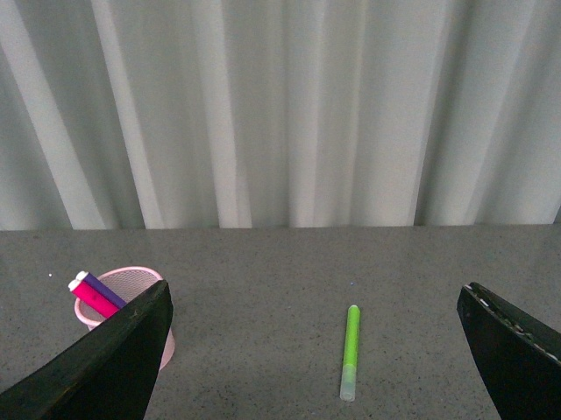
estimated depth of the pink pen seen at 86,293 (inches): 14.2
the pink pen seen at 86,293 left-right relation to gripper: left
